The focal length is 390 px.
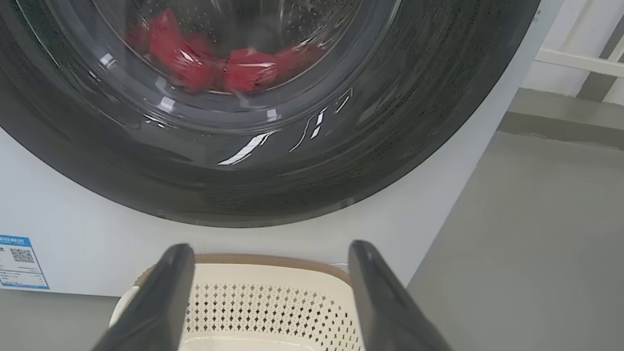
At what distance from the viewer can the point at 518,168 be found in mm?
1062

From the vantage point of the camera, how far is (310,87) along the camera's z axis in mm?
393

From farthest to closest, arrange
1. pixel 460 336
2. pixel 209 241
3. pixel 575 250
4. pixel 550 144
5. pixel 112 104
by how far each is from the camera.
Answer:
1. pixel 550 144
2. pixel 575 250
3. pixel 460 336
4. pixel 209 241
5. pixel 112 104

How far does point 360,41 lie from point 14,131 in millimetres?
320

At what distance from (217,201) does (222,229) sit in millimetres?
83

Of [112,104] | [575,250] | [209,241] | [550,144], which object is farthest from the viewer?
[550,144]

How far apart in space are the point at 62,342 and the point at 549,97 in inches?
59.60

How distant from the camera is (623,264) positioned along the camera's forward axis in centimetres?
82.8

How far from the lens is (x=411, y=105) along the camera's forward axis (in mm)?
345

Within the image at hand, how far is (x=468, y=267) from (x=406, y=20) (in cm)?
53.9

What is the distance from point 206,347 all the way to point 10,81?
0.388 metres

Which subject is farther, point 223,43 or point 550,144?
point 550,144

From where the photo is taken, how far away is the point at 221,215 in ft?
1.289

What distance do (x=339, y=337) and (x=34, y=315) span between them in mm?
415

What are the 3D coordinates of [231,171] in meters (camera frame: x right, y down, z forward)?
(-0.076, -0.003, 0.368)

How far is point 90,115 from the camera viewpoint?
0.330 meters

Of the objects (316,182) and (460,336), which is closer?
(316,182)

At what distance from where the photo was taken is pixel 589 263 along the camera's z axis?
810 mm

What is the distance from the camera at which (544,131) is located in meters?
1.265

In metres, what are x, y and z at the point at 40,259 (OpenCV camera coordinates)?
(-0.343, 0.107, 0.457)

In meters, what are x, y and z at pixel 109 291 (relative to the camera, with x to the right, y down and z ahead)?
(-0.280, 0.162, 0.511)

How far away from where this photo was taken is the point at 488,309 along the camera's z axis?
0.661m

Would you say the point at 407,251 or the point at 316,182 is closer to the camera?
the point at 316,182
